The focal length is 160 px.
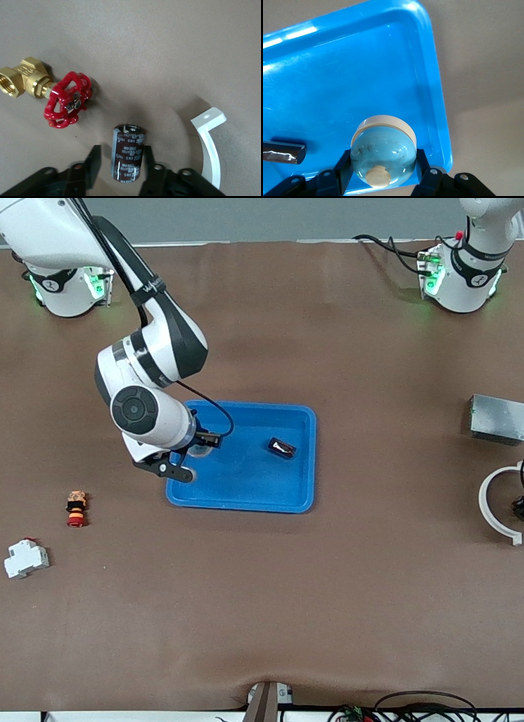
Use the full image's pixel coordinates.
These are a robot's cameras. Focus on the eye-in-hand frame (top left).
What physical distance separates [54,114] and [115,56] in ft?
0.25

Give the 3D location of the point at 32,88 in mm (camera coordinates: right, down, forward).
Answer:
(-83, -9, 132)

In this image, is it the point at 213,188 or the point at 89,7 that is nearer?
the point at 213,188

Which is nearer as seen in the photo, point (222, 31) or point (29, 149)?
point (222, 31)

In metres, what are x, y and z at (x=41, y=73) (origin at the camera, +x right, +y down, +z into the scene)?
(-0.080, -0.023, 0.139)

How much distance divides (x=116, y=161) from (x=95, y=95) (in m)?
0.07

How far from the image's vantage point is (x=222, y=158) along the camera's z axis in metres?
0.16

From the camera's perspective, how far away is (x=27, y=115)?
17.0 cm

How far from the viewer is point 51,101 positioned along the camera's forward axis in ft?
0.37

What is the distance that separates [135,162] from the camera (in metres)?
0.14

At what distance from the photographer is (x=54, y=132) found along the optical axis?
0.17 m

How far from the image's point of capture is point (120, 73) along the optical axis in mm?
154

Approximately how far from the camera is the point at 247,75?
0.473 ft

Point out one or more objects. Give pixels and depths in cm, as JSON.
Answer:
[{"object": "electrolytic capacitor", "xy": [127, 152], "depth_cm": 13.7}, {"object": "red wheel", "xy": [66, 100], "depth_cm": 11.4}]

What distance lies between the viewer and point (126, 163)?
0.14 m

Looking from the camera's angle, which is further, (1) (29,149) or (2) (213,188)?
(1) (29,149)

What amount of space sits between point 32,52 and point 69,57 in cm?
4.0

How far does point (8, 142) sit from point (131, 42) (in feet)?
0.58
